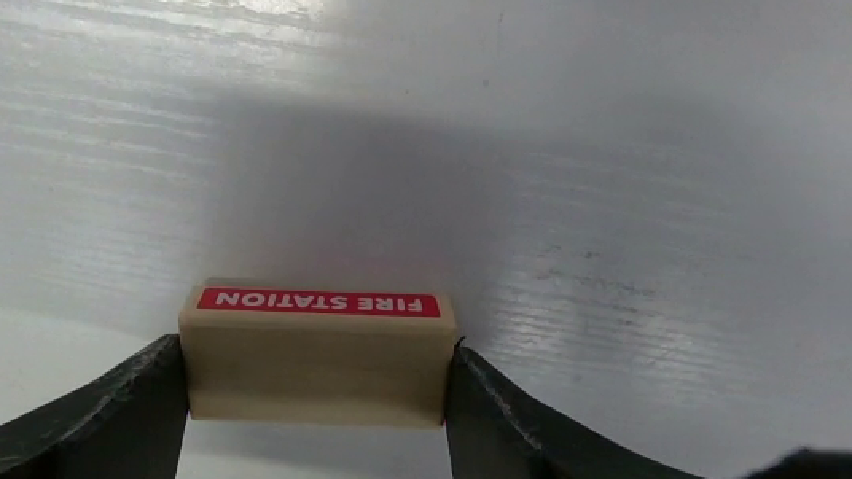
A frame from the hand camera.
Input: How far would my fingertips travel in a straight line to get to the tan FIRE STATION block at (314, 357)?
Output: It's 16 millimetres.
